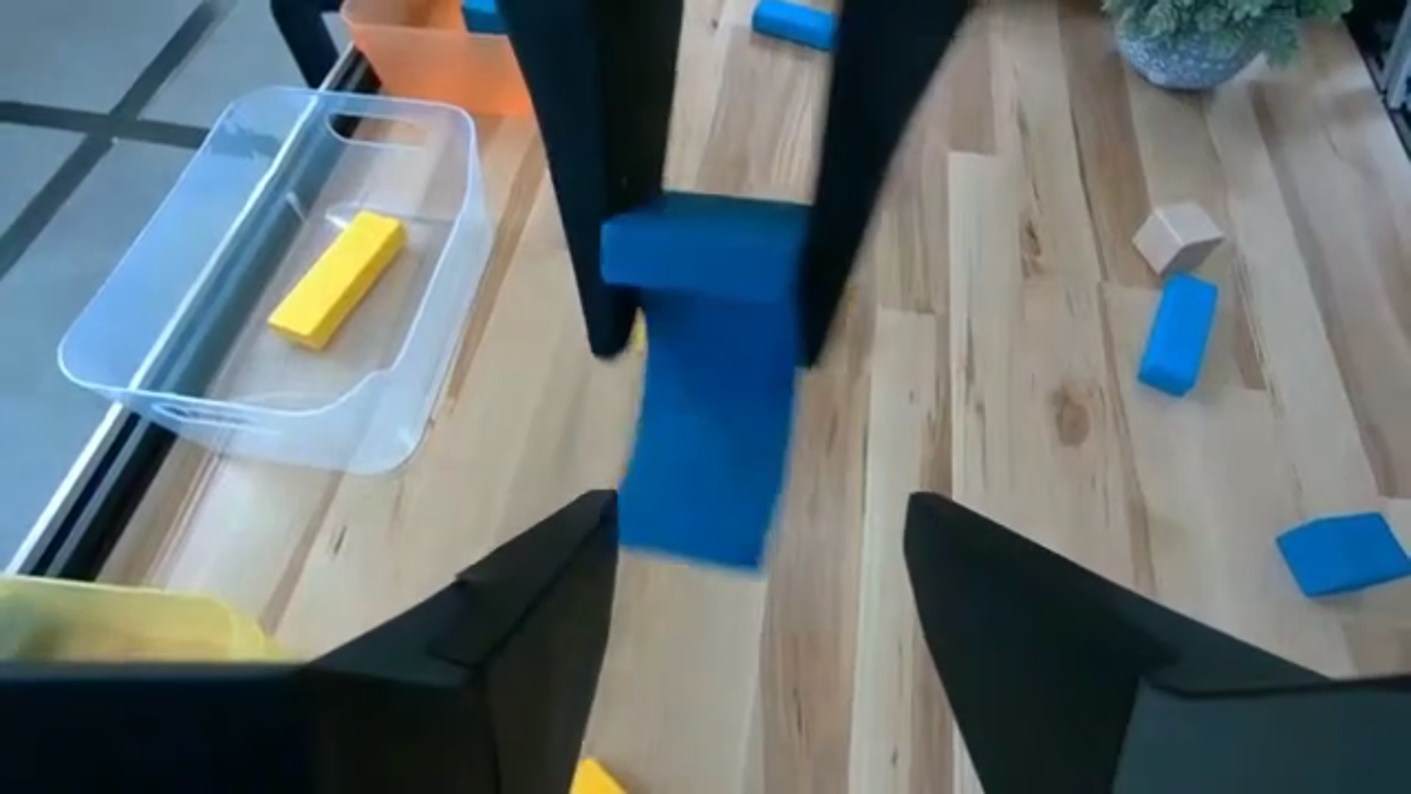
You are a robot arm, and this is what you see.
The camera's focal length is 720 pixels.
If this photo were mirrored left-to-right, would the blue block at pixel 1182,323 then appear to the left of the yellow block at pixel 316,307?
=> yes
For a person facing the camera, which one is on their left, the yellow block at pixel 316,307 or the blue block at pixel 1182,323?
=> the blue block
